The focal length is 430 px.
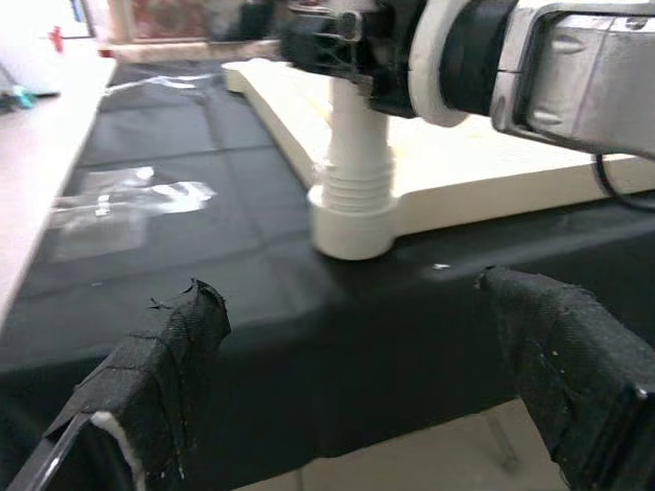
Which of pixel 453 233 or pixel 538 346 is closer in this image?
pixel 538 346

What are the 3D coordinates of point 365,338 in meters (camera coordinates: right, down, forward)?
(0.024, 0.058, 0.268)

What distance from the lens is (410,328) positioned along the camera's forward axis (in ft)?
0.900

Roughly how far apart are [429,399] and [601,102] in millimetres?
224

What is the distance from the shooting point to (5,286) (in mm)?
285

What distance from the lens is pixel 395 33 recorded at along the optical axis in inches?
7.21

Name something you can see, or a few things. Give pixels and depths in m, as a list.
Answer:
- corner socket (354, 220): 0.282 m

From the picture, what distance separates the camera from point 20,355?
0.773 feet

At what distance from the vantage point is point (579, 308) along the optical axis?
0.074 metres

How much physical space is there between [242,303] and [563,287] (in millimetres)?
213

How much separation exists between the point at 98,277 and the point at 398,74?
0.235 meters

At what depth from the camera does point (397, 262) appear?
0.295 m

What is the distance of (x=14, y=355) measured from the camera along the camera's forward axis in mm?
236

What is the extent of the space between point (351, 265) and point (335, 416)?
0.101m

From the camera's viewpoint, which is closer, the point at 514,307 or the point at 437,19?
the point at 514,307

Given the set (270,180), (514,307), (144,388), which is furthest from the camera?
(270,180)

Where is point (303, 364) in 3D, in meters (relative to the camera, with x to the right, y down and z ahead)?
(-0.014, 0.072, 0.263)

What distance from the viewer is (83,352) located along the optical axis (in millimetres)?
237
